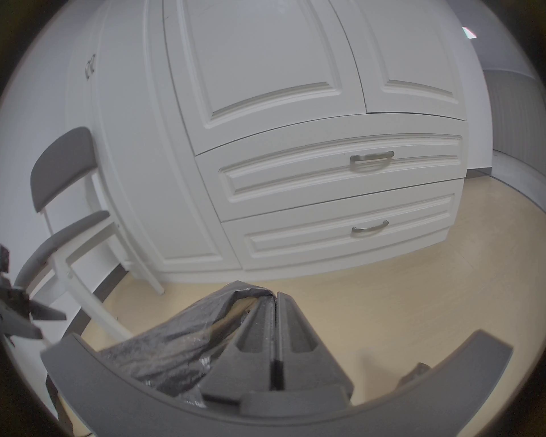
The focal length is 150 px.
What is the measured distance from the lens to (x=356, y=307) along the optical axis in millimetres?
332

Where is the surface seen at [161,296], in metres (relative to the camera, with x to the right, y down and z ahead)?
(-0.508, 0.353, 0.518)

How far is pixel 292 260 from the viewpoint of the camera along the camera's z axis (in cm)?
43.4

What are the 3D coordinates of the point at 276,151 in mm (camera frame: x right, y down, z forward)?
(7, -143, 295)

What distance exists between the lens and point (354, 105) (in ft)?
0.76

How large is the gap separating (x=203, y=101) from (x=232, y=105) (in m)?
0.07

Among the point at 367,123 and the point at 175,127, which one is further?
the point at 175,127

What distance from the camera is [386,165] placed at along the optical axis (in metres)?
0.28

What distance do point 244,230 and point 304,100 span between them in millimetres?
339

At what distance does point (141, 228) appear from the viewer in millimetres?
438

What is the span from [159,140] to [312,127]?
375mm

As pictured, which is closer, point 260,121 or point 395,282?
point 260,121

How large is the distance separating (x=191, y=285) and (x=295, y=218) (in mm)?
541

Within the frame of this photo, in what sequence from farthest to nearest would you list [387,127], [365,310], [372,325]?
[365,310] > [372,325] > [387,127]

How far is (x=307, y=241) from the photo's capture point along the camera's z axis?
15.66 inches

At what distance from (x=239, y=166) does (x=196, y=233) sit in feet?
0.81

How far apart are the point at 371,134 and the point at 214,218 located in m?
0.44

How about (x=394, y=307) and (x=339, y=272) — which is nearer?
(x=394, y=307)

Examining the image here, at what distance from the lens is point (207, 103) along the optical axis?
251 millimetres

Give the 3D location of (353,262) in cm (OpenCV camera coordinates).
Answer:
(26.5, 14.2, 43.5)

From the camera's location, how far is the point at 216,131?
28.1cm

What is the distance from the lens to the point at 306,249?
41.1cm

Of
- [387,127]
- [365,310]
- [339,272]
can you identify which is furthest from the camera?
[339,272]
